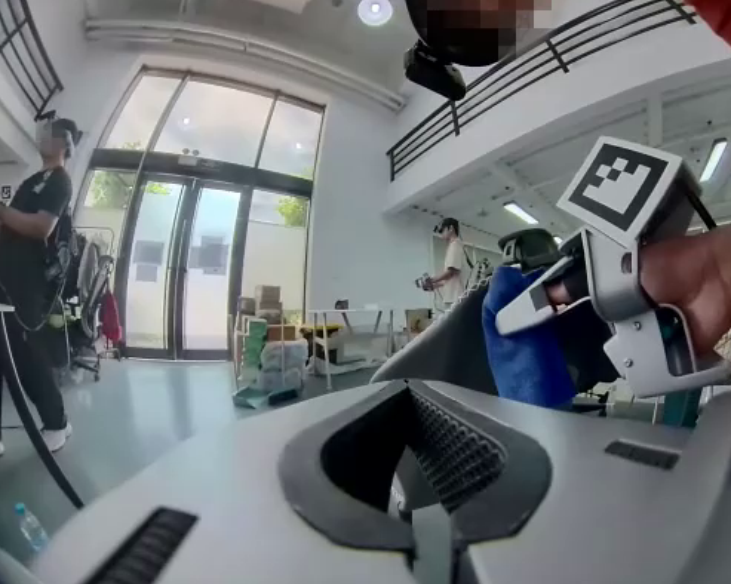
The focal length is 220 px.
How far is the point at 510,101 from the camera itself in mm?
1590

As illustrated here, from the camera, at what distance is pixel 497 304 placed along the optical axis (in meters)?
0.188

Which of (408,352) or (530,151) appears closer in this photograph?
(408,352)

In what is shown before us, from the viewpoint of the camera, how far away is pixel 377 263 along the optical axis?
3659 mm

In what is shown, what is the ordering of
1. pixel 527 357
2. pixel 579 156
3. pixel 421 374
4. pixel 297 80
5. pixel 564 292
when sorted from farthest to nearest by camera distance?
pixel 297 80
pixel 579 156
pixel 421 374
pixel 527 357
pixel 564 292

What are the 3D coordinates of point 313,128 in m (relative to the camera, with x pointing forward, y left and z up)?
(3.390, 1.020, 2.864)

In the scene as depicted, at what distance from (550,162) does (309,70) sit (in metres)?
4.164

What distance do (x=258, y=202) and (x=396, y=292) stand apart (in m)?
2.622

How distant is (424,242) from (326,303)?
2228 mm

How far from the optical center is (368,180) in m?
3.596

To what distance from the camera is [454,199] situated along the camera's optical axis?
11.350ft

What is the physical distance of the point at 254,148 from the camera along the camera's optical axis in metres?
2.979

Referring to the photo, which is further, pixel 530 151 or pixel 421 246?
pixel 421 246

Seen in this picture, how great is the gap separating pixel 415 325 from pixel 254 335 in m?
2.747

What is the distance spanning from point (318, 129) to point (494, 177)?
3128 millimetres

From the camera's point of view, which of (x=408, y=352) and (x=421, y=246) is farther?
(x=421, y=246)

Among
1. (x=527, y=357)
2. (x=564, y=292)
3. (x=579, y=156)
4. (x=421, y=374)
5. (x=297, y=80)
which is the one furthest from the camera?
(x=297, y=80)

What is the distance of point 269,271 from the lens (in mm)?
3157

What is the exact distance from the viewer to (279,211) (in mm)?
3212

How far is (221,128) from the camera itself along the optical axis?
273.3cm

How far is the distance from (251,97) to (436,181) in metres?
3.487

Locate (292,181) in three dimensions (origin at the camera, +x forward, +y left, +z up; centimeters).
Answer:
(324.7, 118.3, 169.8)

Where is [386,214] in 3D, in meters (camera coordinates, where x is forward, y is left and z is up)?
(3.751, -0.342, 1.363)
